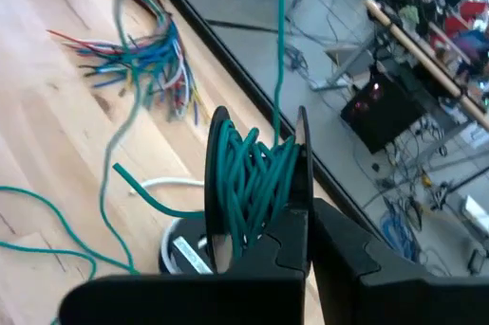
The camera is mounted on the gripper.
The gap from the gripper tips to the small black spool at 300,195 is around 0.9 cm.
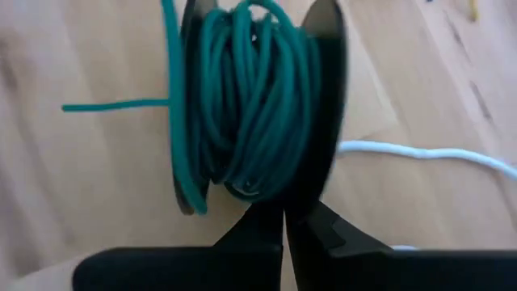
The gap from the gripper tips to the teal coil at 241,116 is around 4.8 cm.
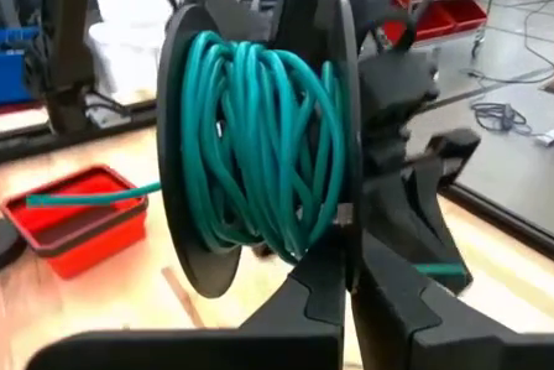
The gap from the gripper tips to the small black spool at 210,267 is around 3.8 cm.
